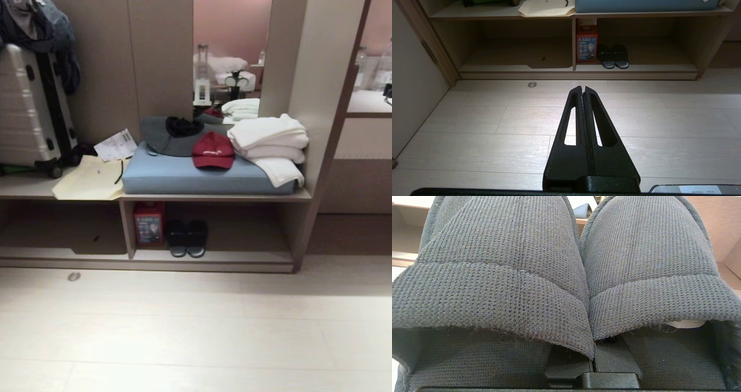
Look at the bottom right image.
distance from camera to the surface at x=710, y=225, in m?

1.33 m.

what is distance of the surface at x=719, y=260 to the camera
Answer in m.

1.51 m.

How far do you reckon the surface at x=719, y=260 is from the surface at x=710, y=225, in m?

0.37 m.

